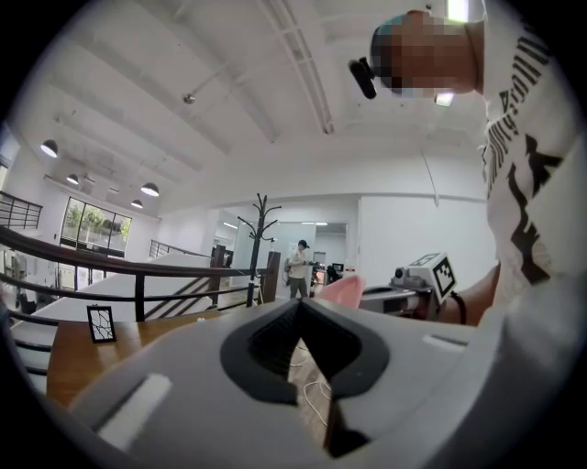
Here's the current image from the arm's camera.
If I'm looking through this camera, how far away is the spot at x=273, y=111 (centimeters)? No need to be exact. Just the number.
203
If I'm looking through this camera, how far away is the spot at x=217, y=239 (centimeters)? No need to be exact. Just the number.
413
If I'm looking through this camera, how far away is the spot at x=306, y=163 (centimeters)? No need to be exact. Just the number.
219
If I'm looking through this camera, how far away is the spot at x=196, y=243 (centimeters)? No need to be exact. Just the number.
337
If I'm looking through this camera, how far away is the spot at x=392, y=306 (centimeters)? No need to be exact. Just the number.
16
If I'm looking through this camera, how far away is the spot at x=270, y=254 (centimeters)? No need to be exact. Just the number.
214
